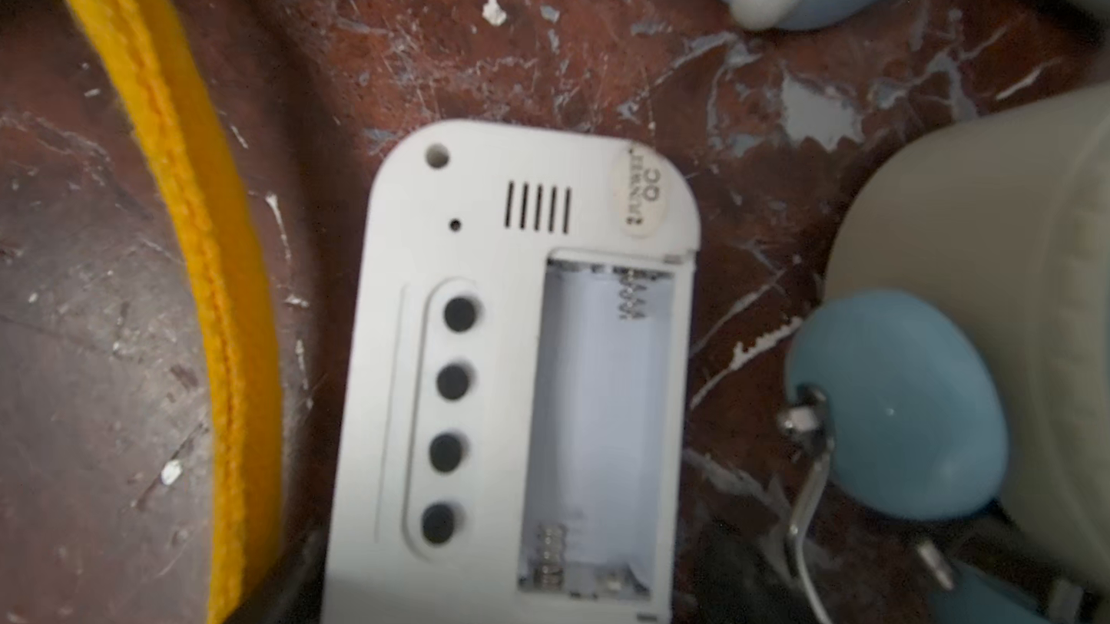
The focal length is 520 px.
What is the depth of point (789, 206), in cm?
11.8
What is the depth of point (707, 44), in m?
0.12
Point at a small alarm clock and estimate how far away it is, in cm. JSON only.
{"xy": [515, 378], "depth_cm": 8.2}
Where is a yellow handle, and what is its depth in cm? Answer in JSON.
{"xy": [216, 231], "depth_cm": 8.2}
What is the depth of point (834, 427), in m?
0.08
